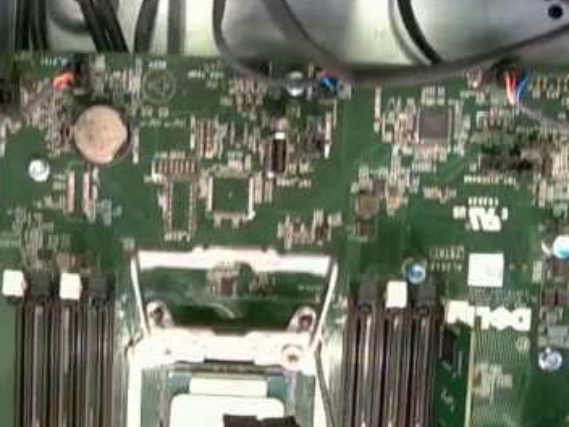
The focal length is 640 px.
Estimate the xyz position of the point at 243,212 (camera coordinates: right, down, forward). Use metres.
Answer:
(-0.016, 0.000, 0.239)

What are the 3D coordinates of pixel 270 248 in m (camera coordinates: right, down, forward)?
(-0.005, 0.013, 0.239)

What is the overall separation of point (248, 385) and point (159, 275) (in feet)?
0.171

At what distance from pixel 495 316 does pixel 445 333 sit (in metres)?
0.026

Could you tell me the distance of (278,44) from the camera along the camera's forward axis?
247 mm

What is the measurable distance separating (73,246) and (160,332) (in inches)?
1.81

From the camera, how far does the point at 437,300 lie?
0.791ft

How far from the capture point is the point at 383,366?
0.244 meters

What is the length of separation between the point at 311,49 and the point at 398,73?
5.3cm

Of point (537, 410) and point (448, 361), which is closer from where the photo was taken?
point (448, 361)

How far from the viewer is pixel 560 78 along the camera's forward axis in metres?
0.244

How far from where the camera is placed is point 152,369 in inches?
9.40

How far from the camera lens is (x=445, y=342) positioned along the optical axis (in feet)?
0.772

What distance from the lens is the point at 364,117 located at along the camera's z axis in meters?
0.239

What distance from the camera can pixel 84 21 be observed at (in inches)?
9.55

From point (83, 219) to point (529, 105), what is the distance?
0.560 ft

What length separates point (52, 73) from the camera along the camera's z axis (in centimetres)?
22.9

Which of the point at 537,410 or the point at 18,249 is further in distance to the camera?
the point at 537,410

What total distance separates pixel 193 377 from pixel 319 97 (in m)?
0.113

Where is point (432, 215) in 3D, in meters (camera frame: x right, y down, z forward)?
(0.054, 0.001, 0.244)
